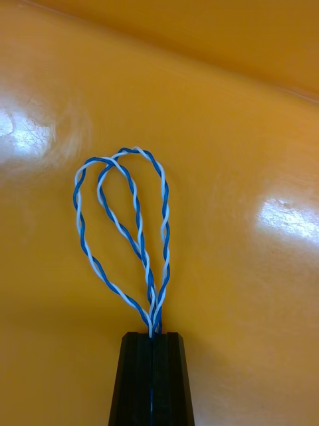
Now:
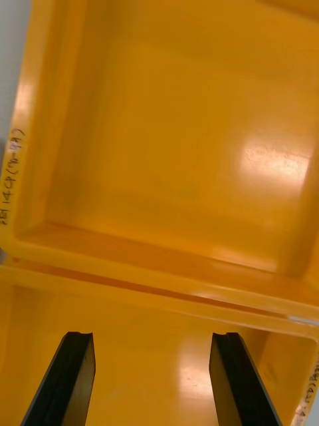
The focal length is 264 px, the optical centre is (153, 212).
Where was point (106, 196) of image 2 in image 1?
out of view
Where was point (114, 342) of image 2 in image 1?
out of view
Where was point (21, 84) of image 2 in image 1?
out of view
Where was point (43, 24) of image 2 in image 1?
out of view
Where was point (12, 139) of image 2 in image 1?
out of view
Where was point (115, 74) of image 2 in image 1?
out of view
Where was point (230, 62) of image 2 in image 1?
[199, 231]
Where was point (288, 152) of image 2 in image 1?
out of view
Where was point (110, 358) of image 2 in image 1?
out of view
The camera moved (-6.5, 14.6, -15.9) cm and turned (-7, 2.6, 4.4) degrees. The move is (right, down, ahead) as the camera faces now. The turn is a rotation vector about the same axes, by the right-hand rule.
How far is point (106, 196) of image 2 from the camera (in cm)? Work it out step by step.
In image 1: out of view, so can't triangulate
Depth by eye: about 27.7 cm
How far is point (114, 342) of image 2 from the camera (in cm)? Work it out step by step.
In image 1: out of view, so can't triangulate
Depth by eye: about 30.4 cm
